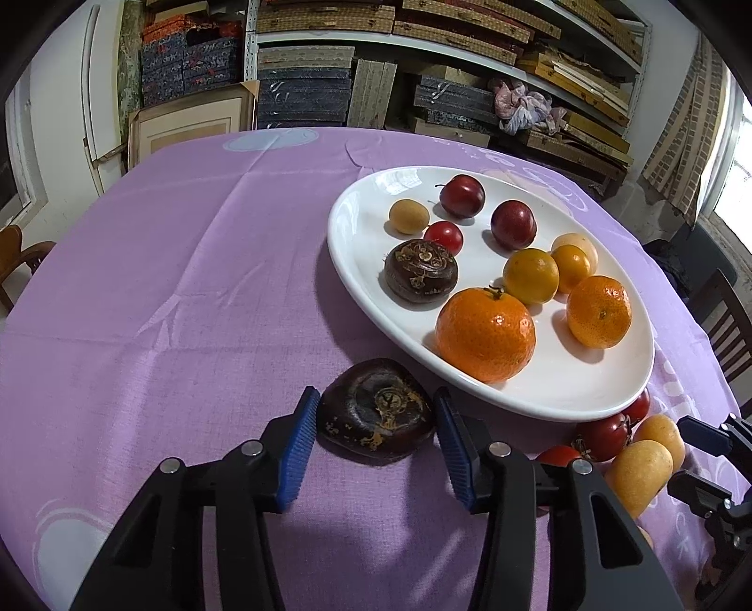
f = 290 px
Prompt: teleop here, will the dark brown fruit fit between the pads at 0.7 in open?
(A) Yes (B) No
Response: (B)

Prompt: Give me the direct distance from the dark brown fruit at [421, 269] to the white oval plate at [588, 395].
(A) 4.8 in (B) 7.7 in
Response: (A)

